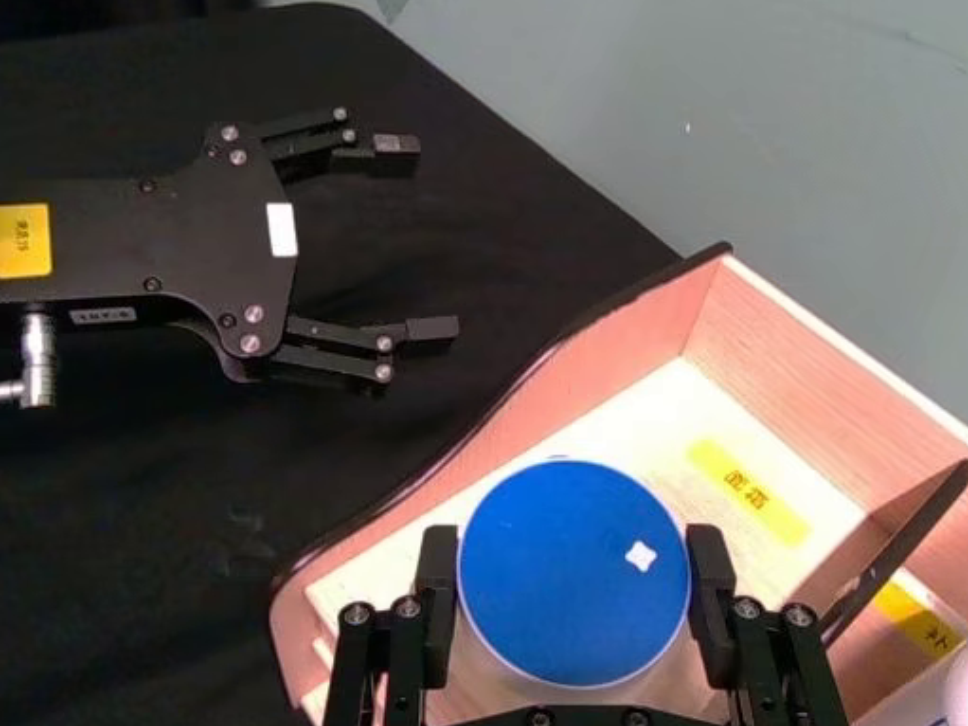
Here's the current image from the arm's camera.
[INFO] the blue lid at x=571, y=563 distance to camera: 15.8cm.
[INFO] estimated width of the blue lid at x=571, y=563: 4.8cm.
